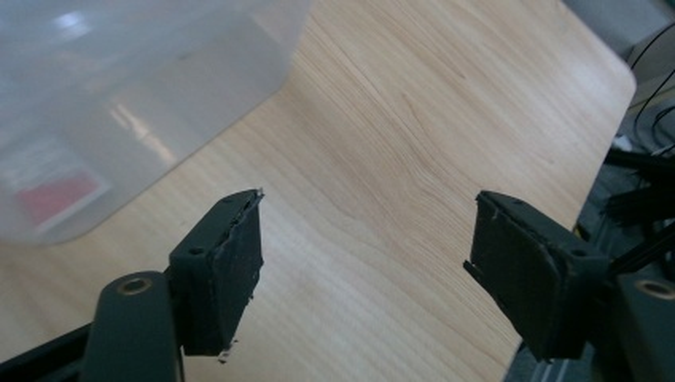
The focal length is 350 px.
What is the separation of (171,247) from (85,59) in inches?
4.43

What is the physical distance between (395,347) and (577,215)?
7.31 inches

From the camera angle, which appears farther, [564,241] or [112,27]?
[112,27]

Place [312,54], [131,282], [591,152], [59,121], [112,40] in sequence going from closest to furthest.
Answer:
[131,282]
[59,121]
[112,40]
[312,54]
[591,152]

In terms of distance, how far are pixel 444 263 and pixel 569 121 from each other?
191mm

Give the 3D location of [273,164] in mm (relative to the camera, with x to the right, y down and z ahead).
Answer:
(-37, -15, 202)

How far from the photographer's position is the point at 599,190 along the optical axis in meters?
1.103

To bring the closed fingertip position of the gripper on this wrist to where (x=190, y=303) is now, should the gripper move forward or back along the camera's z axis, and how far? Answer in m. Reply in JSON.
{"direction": "back", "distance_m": 0.043}

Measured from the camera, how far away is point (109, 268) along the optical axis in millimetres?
158

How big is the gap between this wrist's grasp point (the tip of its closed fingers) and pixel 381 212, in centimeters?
10.6

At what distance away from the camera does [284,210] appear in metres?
0.196

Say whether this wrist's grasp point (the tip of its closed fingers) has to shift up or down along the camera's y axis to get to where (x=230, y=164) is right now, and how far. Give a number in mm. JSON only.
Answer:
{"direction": "up", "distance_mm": 21}

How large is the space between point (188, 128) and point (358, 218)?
0.361 feet

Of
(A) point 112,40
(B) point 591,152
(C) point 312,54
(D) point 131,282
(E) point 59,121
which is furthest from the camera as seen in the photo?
(B) point 591,152

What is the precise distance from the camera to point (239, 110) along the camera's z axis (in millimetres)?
204

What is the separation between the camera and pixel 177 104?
0.192 metres

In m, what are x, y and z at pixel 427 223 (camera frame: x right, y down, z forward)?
(0.059, 0.021, 0.224)

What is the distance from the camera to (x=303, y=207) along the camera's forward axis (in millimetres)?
200

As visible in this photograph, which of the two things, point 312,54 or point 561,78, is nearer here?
point 312,54

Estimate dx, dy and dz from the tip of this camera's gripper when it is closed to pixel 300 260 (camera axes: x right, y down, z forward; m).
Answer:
(-0.029, 0.031, 0.077)

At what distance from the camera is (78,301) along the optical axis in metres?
0.151

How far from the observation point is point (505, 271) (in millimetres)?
86

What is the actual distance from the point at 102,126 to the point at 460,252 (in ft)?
0.720

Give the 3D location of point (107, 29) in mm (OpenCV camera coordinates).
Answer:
(-129, -91, 193)

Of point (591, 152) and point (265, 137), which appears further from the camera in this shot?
point (591, 152)

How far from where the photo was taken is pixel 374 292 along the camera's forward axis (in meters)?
0.198

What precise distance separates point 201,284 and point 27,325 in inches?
5.16
